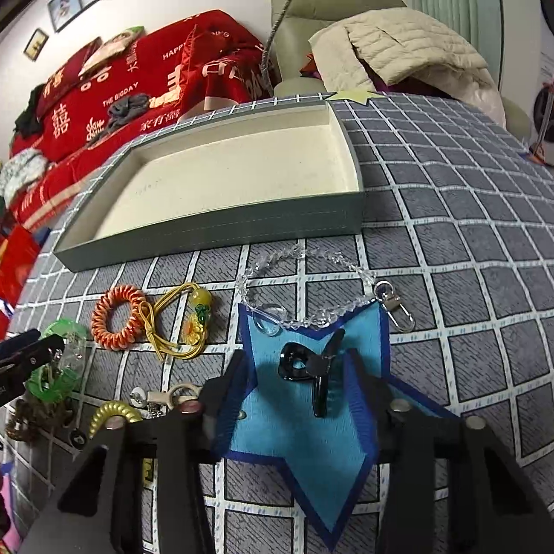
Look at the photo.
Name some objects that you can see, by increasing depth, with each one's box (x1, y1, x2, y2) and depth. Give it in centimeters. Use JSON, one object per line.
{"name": "blue star mat", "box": [219, 303, 450, 549], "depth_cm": 10.2}
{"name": "yellow coil hair tie", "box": [88, 400, 142, 439], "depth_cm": 12.1}
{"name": "black hair clip", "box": [278, 328, 345, 418], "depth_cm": 12.3}
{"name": "metal keychain", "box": [130, 382, 201, 411], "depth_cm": 12.4}
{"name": "yellow coil hair tie", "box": [139, 283, 212, 362], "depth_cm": 14.2}
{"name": "clear bead strap", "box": [235, 243, 375, 329], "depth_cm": 14.3}
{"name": "metal keychain", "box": [373, 280, 416, 333], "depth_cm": 14.6}
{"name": "orange coil hair tie", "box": [91, 285, 145, 351], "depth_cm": 14.9}
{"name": "shallow green box", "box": [54, 101, 365, 272], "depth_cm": 22.8}
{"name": "yellow star", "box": [326, 89, 383, 106], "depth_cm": 35.0}

